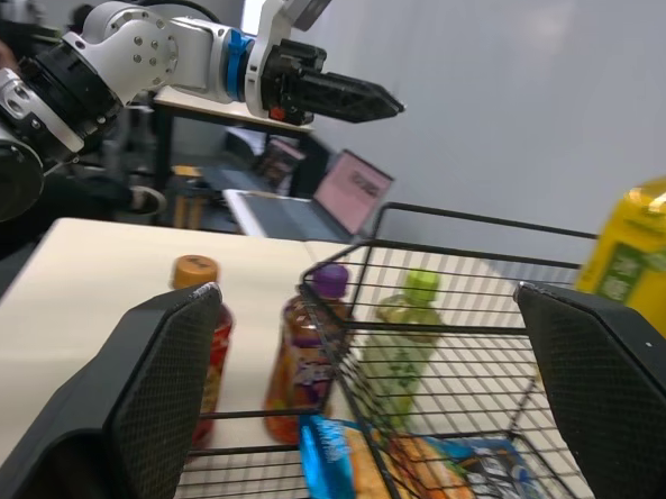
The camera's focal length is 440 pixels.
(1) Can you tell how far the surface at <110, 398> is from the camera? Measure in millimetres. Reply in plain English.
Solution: The image puts the surface at <110, 398> at a depth of 58 mm.
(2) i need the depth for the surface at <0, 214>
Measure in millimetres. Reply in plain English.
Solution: Seen from the camera, the surface at <0, 214> lies at a depth of 276 mm.
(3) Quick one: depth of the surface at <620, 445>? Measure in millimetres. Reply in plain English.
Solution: Seen from the camera, the surface at <620, 445> lies at a depth of 66 mm.
